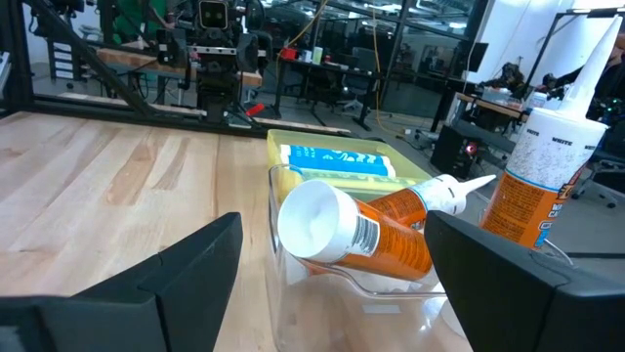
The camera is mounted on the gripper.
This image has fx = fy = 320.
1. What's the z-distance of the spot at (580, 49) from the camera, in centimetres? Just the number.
324.2
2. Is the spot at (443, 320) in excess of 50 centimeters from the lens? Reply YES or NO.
NO.
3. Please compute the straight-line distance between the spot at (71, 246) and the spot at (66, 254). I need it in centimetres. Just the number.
1.2
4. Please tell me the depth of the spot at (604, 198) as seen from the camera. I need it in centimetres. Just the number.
371.6
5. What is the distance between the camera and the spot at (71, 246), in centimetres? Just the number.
31.0
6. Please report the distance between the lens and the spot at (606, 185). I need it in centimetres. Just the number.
381.7
